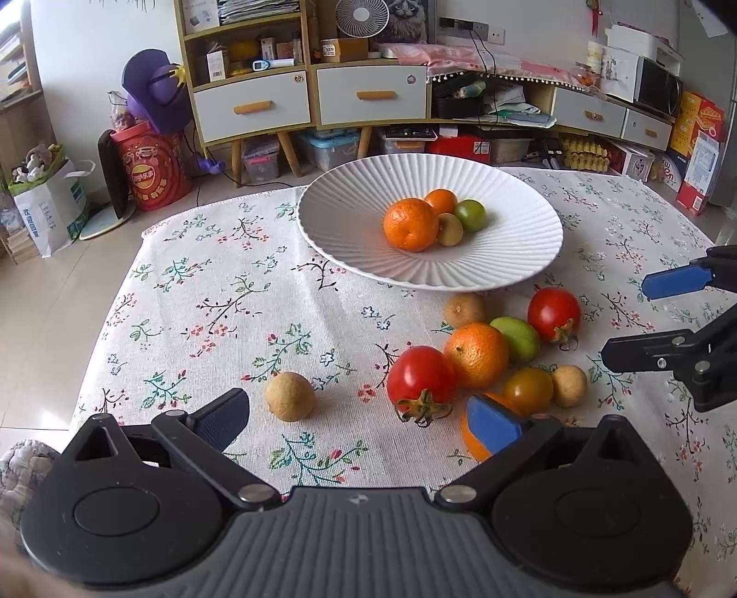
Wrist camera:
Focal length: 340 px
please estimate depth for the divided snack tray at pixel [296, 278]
I can't answer that: there isn't a divided snack tray in the photo.
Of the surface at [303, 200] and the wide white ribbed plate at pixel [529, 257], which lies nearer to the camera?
The wide white ribbed plate at pixel [529, 257].
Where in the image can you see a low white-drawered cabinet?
[313, 99]
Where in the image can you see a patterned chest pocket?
I can't answer that: there isn't a patterned chest pocket in the photo.
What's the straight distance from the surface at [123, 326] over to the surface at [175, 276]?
~6.5 cm.
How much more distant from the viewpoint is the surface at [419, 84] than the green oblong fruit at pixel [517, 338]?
~73.5 cm.
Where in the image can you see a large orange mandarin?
[411, 224]
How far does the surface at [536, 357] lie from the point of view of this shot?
~19.5 cm.
